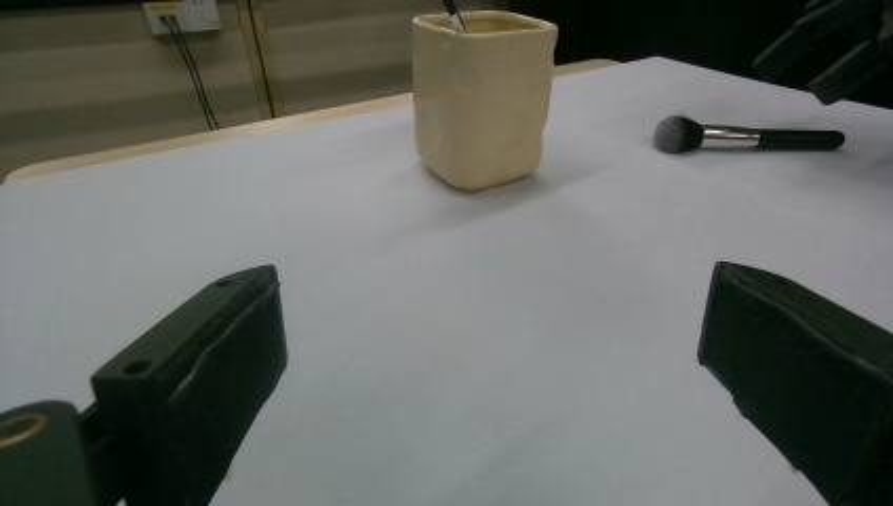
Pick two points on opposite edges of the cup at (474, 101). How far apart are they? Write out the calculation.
Actual span ≈ 9.6 cm
Edge pixels: (413, 101), (548, 101)
Span in the image = 548 - 413 = 135 px
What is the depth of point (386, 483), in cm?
16.4
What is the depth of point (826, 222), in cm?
30.9
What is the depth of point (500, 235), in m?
0.294
